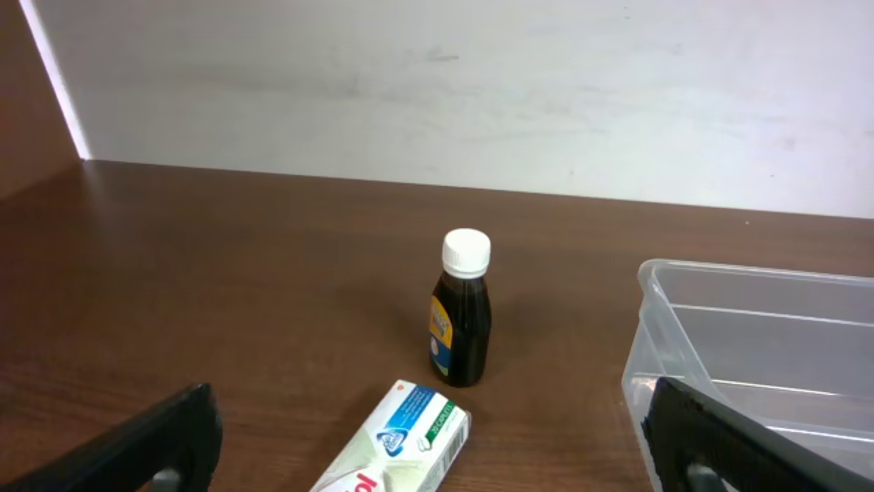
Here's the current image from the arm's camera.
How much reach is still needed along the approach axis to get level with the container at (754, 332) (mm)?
It's 173 millimeters.
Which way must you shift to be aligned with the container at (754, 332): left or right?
Right!
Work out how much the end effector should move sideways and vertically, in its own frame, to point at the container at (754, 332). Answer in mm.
You'd move 217 millimeters right and 113 millimeters down.
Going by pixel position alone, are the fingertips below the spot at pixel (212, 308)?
Yes.
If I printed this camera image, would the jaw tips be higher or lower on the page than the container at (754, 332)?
The jaw tips are lower in the camera image.
